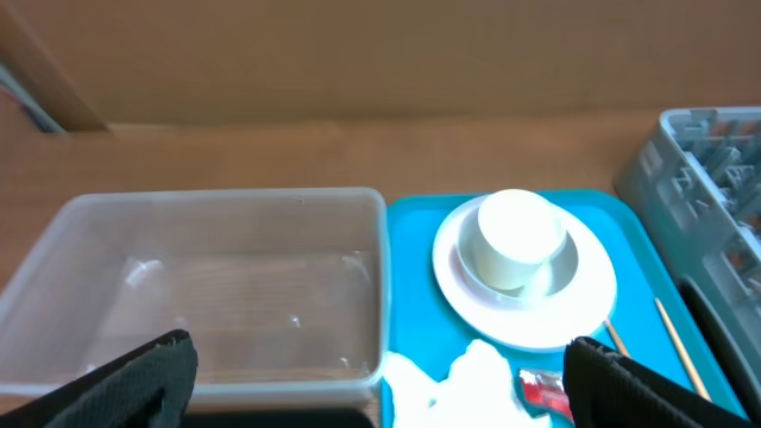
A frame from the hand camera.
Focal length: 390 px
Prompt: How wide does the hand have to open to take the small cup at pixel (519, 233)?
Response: ~9.7 cm

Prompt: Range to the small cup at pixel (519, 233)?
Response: ~34.5 cm

